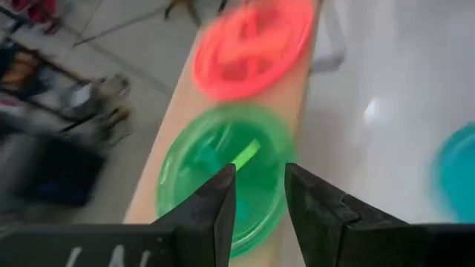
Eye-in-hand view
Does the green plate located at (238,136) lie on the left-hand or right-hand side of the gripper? Left.
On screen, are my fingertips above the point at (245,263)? Yes.
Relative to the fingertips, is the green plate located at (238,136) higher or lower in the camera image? Higher.
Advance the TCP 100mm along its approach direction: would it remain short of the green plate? Yes.
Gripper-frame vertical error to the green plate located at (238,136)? 29mm down.
